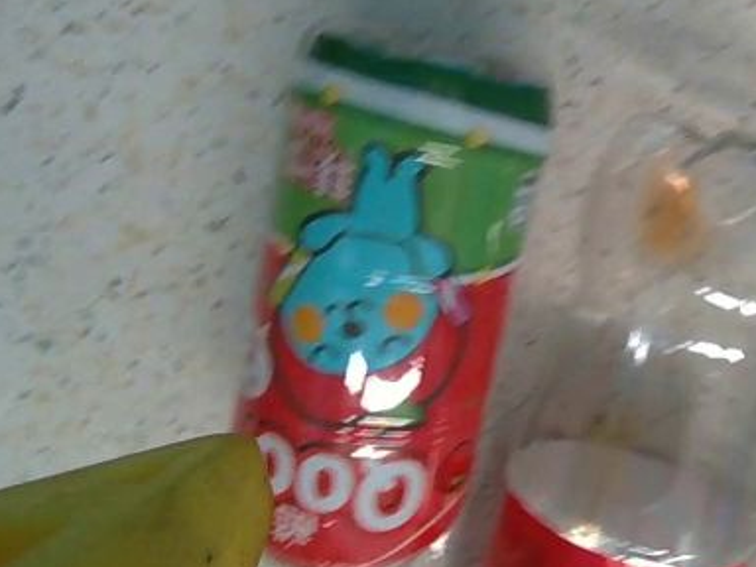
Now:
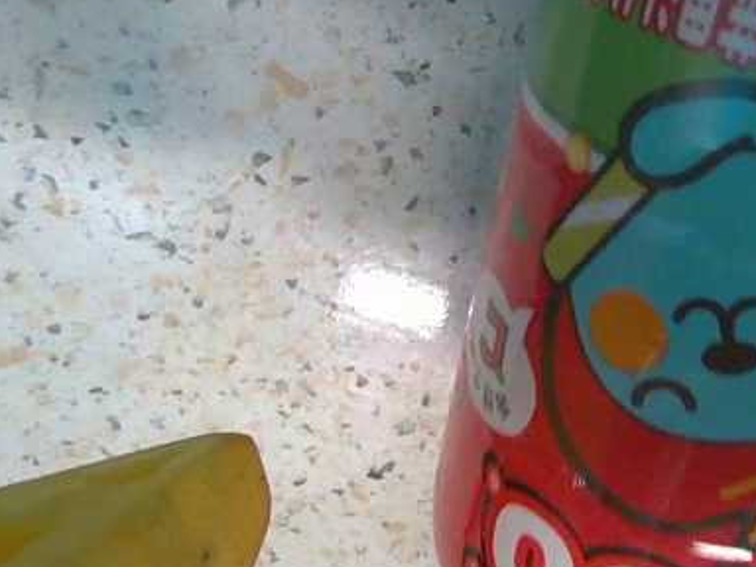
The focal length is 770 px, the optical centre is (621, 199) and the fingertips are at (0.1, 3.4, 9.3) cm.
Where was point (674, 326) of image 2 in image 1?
[326, 318]
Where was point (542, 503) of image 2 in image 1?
[275, 428]
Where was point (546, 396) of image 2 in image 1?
[274, 368]
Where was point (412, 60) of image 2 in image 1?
[216, 217]
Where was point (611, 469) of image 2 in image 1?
[304, 398]
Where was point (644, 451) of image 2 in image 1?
[318, 384]
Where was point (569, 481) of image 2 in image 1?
[287, 411]
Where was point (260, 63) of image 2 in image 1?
[118, 224]
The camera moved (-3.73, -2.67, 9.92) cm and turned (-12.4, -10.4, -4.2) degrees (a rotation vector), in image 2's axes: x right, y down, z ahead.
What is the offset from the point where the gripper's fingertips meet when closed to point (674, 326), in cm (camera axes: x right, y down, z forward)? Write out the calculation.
In image 1: (326, 318)
Lens distortion: small
Without the rotation = (326, 318) rotated by (12.4, 10.4, 4.2) degrees = (478, 133)
Disparity in x = 478 - 674 = -196 px
Pixels from centre = 478 - 621 = -143 px
Depth = (focal length × move right - pixels from centre × move ahead) / disparity = (770 × (-3.73) - (-143) × 9.92) / (-196) = (-2872.1 - (-1418.56)) / (-196) = -1453.54 / (-196) = 7.4 cm
Right of the camera = (x - centre x) × depth / focal length = (674 - 621) × 7.4 / 770 = 0.5 cm
Down from the camera = (y - centre y) × depth / focal length = (326 - 199) × 7.4 / 770 = 1.2 cm
From the fingertips = (right, down, depth) - fingertips = (0.5, 1.2, 7.4) - (0.1, 3.4, 9.3) = (0.4, -2.2, -1.9) cm
Would closing now pinch that exact spot? no
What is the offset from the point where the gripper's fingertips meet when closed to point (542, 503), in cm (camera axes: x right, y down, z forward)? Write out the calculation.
In image 1: (275, 428)
Lens distortion: small
Without the rotation = (275, 428) rotated by (12.4, 10.4, 4.2) degrees = (433, 228)
Disparity in y = 228 - 503 = -275 px
Pixels from centre = 228 - 199 = 29 px
Depth = (focal length × move down - pixels from centre × move ahead) / disparity = (770 × (-2.67) - 29 × 9.92) / (-275) = (-2055.9 - 287.68) / (-275) = -2343.58 / (-275) = 8.5 cm
Right of the camera = (x - centre x) × depth / focal length = (542 - 621) × 8.5 / 770 = -0.9 cm
Down from the camera = (y - centre y) × depth / focal length = (503 - 199) × 8.5 / 770 = 3.4 cm
From the fingertips = (right, down, depth) - fingertips = (-0.9, 3.4, 8.5) - (0.1, 3.4, 9.3) = (-1.0, 0.0, -0.8) cm
Would closing now pinch that exact spot? yes
